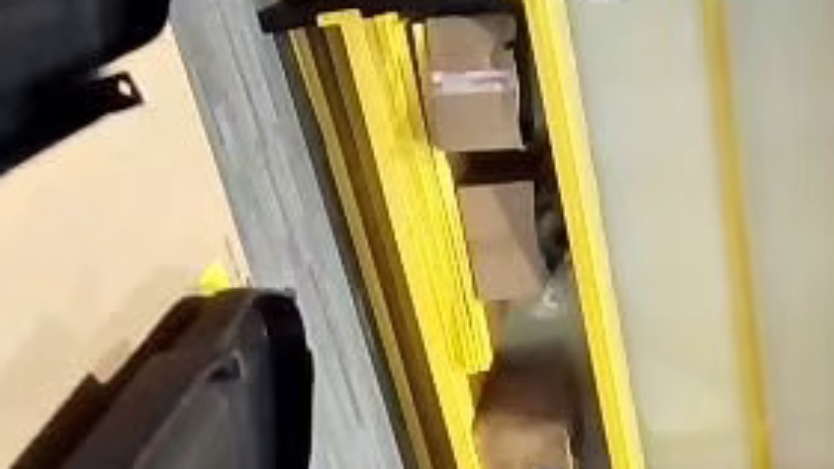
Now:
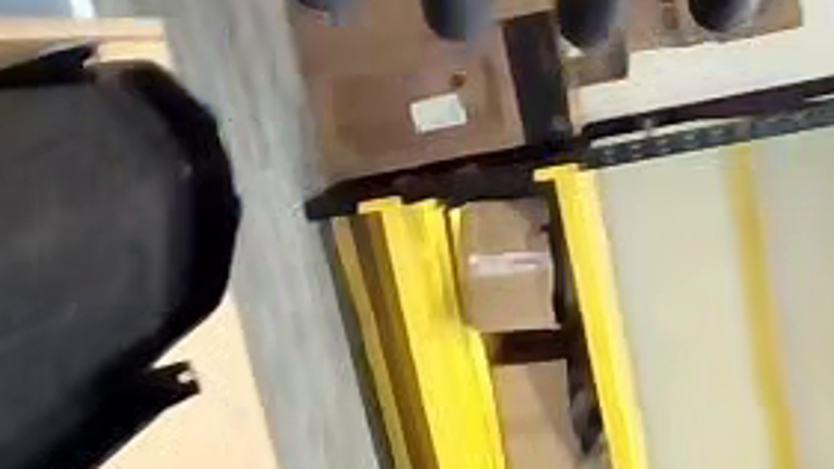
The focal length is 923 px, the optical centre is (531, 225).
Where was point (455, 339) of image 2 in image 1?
[421, 159]
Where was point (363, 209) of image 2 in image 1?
[321, 21]
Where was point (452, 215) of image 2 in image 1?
[415, 30]
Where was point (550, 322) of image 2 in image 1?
[517, 142]
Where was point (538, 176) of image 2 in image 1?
out of view
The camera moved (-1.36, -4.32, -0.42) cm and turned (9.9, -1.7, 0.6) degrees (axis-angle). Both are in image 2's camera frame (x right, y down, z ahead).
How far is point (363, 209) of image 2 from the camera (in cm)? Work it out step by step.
In image 1: (321, 21)
Lens distortion: small
Corrected for the turn = (321, 21) rotated by (-9.9, 1.7, -0.6) degrees = (353, 186)
Disparity in y = 186 − 209 = -23 px
Pixels from centre = 186 − 225 = -39 px
Depth = (focal length × move down − pixels from centre × move ahead) / disparity = (923 × (-4.32) − (-39) × (-0.42)) / (-23) = (-3987.36 − 16.38) / (-23) = -4003.74 / (-23) = 174.1 cm
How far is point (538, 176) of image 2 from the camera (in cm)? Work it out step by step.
In image 1: out of view, so can't triangulate
Estimated depth ≈ 170.9 cm
